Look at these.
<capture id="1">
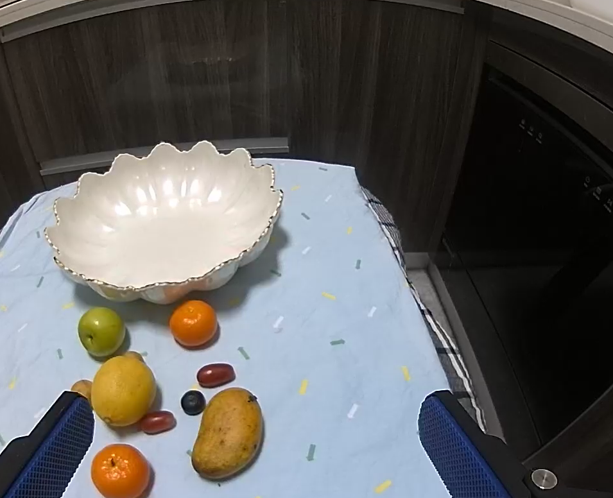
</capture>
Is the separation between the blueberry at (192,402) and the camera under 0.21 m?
No.
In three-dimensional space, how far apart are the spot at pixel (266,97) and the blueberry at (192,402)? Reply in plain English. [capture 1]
Best guess: 0.623 m.
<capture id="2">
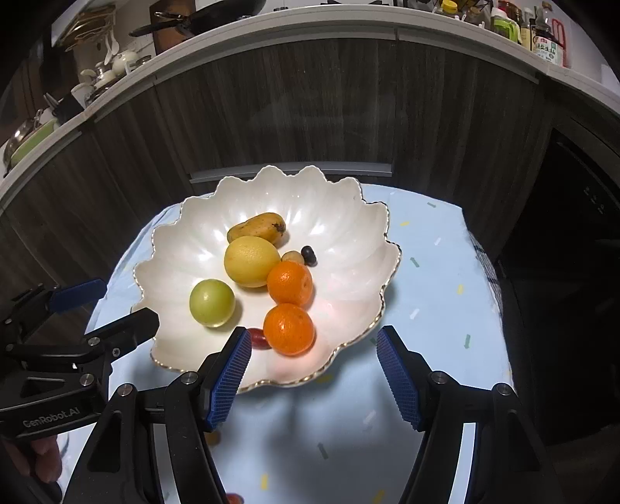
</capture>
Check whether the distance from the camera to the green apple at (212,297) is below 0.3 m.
Yes.
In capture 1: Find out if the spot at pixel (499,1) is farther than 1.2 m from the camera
No.
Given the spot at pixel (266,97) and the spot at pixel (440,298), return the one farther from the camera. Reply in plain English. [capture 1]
The spot at pixel (440,298), by depth.
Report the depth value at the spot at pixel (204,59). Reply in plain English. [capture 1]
Looks like 0.678 m.
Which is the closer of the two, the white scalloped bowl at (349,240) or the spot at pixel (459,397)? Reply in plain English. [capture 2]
It's the spot at pixel (459,397).
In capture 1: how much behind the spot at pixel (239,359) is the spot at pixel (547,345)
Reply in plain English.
Depth difference is 0.242 m.
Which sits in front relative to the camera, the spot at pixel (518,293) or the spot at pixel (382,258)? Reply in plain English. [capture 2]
The spot at pixel (382,258) is closest.
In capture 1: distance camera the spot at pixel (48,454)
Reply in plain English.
0.067 m from the camera.
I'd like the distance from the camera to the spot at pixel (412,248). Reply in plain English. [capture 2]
Maybe 0.279 m.
